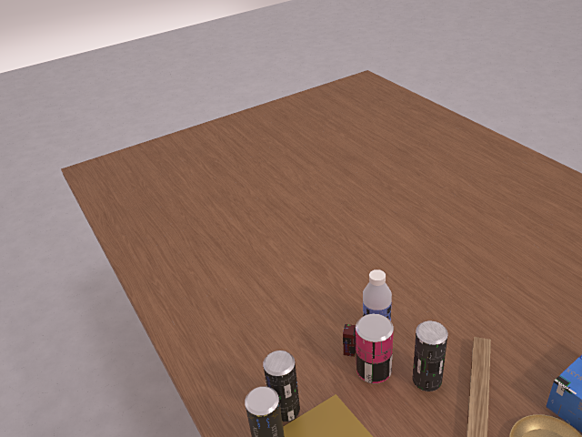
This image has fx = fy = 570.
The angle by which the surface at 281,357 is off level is 0 deg.
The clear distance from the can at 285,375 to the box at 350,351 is 136 mm.
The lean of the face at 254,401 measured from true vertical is 90 deg.
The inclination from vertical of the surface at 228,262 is 90 deg.
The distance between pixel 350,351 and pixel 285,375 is 214 mm.
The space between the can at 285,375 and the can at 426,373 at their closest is 212 mm.
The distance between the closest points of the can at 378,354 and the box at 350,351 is 15 mm.
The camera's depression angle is 36 deg.
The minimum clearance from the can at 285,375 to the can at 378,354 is 125 mm.
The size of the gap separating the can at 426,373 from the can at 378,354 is 39 mm.
